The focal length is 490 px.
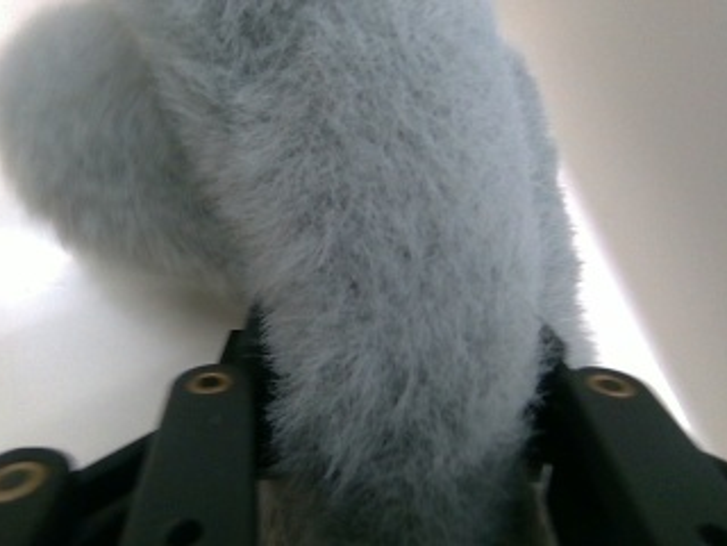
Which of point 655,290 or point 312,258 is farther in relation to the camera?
point 655,290

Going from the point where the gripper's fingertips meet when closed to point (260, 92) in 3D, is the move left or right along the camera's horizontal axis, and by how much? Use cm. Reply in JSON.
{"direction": "left", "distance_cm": 1.9}

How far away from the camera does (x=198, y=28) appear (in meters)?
0.07

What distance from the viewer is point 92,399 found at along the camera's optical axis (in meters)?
0.12

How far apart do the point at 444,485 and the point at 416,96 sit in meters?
0.06

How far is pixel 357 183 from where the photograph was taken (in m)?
0.07

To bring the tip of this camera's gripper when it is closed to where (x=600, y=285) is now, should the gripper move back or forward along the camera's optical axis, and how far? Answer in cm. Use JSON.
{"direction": "forward", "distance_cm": 6.3}

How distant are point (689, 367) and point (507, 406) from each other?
143 mm

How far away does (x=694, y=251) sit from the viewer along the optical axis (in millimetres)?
191

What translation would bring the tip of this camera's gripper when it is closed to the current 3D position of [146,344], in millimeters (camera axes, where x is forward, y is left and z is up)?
(9, 59, -11)

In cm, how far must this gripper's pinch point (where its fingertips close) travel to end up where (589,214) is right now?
10.6

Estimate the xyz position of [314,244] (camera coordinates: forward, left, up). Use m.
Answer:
(0.072, 0.007, 0.004)

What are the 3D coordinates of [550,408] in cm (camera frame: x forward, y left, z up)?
(7.9, -2.9, -2.1)

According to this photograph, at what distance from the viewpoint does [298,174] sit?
0.07 meters

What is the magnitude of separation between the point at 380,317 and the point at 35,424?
10.3 cm

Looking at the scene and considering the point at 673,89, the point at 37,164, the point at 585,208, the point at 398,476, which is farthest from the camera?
the point at 673,89

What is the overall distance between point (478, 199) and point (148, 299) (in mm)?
84

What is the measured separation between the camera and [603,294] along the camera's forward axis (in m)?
0.18

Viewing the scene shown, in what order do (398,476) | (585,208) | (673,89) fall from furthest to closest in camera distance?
(673,89) > (585,208) > (398,476)

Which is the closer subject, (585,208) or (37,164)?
(37,164)

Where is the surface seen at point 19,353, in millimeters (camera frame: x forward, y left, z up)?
(121, 88, -21)

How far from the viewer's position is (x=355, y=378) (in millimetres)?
71

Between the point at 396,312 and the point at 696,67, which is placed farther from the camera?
the point at 696,67

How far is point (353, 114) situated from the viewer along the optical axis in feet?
0.24

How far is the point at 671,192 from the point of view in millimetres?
194

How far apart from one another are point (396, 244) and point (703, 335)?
16.6 centimetres
